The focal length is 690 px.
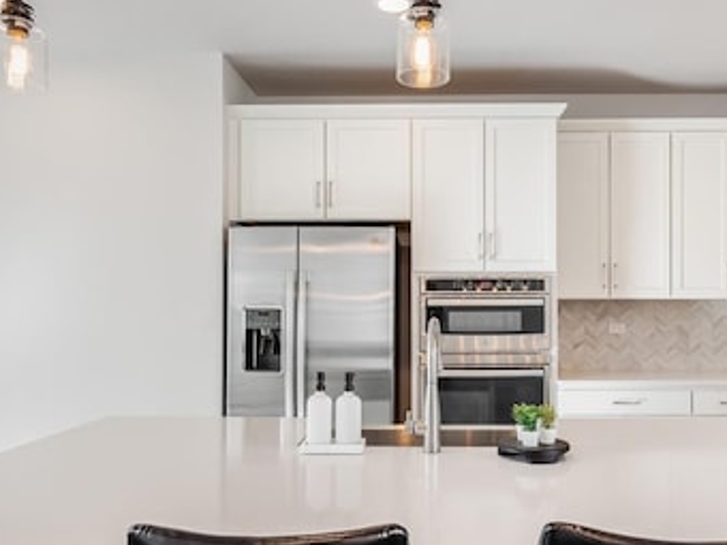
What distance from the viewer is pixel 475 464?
1.72 meters

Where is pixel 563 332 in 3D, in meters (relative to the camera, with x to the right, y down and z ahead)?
(1.25, 0.37, 4.19)

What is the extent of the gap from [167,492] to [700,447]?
4.62 feet

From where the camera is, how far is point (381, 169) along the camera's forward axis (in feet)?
12.4

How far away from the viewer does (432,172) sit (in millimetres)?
3751

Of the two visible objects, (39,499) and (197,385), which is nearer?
(39,499)

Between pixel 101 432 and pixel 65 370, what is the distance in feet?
5.38

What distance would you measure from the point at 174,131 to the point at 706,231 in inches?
116

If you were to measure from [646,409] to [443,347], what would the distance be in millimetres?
1140

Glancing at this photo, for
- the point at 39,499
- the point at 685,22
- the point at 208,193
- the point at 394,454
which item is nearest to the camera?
the point at 39,499

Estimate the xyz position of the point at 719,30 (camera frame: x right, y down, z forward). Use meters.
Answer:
(1.70, -1.15, 3.26)

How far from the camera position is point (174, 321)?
3.70 meters

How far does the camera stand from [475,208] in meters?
3.72

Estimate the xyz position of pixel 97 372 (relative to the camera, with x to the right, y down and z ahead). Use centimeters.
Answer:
(-137, 54, 374)

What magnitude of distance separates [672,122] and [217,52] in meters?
2.50

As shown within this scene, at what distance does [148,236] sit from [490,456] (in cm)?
251

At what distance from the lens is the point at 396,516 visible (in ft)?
4.23

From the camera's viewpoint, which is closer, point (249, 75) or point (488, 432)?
point (488, 432)

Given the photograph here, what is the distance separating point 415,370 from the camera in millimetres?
3623

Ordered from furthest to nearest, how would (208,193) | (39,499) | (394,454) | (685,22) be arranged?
(208,193) → (685,22) → (394,454) → (39,499)

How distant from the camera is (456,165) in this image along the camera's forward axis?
375 cm

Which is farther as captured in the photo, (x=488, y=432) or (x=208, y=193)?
(x=208, y=193)

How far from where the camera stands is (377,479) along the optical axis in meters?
1.59
